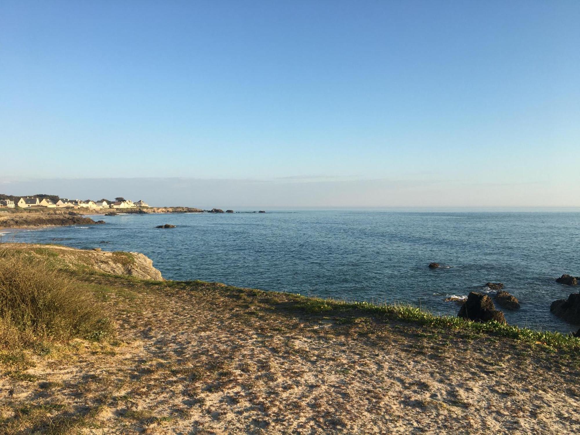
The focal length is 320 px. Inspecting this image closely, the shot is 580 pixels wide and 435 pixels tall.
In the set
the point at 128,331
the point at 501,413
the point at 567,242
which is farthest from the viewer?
the point at 567,242

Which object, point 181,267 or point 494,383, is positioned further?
point 181,267

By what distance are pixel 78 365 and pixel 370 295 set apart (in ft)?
80.9

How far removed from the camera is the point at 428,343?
1153 centimetres

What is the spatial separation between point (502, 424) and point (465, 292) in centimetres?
2732

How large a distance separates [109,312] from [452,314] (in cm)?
2282

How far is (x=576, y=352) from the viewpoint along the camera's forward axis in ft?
35.9

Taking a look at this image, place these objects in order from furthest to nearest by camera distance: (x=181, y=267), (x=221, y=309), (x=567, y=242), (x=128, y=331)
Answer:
(x=567, y=242) > (x=181, y=267) > (x=221, y=309) > (x=128, y=331)

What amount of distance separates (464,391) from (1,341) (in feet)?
40.8

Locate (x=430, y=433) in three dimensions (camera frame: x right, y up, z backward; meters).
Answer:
(2.91, -4.46, -6.55)

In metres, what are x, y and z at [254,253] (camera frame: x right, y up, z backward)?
(-5.94, -6.04, -53.50)

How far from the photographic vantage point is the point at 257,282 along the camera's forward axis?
33812 mm

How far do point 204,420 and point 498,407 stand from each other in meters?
6.87

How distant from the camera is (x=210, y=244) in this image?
65.4 meters

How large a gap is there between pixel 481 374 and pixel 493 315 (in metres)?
13.9

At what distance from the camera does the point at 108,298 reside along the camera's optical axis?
1661cm

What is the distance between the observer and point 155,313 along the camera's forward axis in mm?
14781

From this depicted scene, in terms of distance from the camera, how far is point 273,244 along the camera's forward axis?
66.0 m

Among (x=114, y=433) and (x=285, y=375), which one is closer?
(x=114, y=433)

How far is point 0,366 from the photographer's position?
772cm

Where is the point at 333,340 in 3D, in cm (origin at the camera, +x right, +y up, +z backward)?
(162, -459, -1183)

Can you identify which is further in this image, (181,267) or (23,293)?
(181,267)

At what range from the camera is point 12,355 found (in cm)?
820
